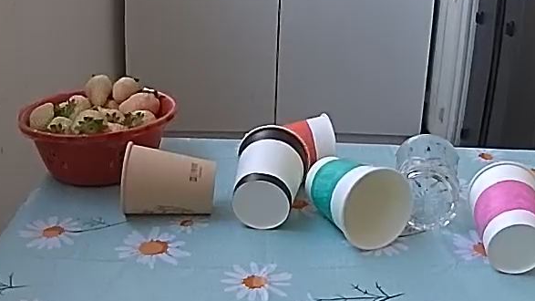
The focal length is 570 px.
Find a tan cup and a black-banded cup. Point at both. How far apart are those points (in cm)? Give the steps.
Tan cup: pixel (166, 181), depth ≈ 50.4 cm
Black-banded cup: pixel (264, 176), depth ≈ 50.3 cm
Gap in the image plane ≈ 9.2 cm
Depth gap = 50.4 − 50.3 = 0.1 cm
Straight-line distance = √(gap in the image plane² + depth gap²) = √(9.2² + 0.1²) = 9.2 cm
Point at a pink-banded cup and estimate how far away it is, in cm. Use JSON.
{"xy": [507, 218], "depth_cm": 46.1}
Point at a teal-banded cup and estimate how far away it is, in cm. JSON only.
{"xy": [358, 201], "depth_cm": 48.2}
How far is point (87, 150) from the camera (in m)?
0.533
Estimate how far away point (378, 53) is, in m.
1.811
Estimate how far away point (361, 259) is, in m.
0.489
